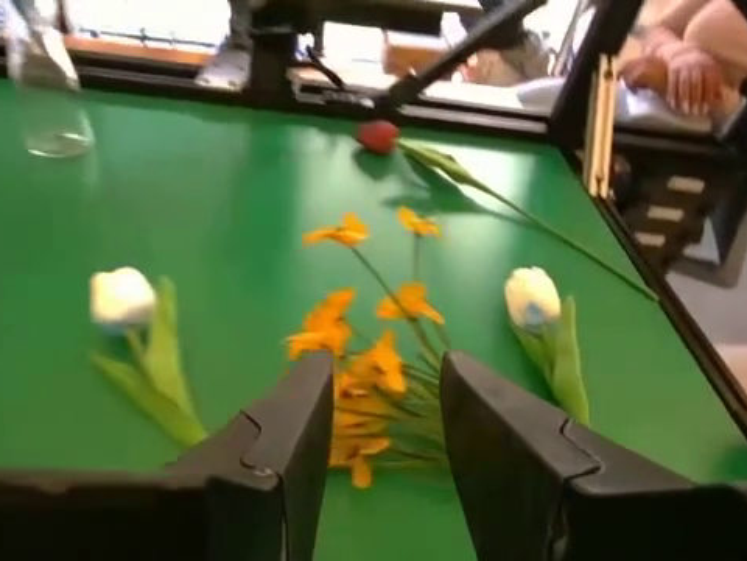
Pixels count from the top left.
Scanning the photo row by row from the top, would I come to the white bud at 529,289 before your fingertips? Yes.
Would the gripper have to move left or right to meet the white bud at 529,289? For the white bud at 529,289, it's right.
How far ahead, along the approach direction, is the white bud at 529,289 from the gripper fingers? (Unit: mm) Roughly 241 millimeters.
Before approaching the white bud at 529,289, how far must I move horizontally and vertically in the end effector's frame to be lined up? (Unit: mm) Move the gripper 131 millimeters to the right and 69 millimeters down.
